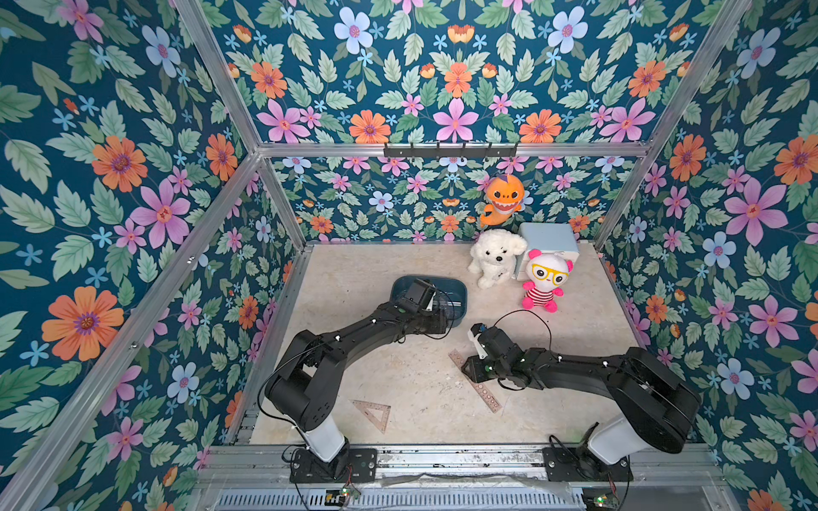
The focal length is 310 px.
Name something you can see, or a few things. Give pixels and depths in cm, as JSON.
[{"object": "brown triangle ruler", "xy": [364, 406], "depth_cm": 84.7}, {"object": "pink white plush doll", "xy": [548, 274], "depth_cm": 94.3}, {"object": "white plush dog", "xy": [494, 252], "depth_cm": 96.8}, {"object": "orange plush monster", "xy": [505, 193], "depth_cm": 98.6}]
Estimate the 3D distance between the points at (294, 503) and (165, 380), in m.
0.40
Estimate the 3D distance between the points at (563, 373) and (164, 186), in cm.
89.1
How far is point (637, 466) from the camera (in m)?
0.76
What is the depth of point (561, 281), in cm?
95.6
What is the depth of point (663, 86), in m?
0.84
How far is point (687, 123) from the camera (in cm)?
84.0
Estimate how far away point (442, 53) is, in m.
0.77
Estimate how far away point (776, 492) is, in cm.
62.8
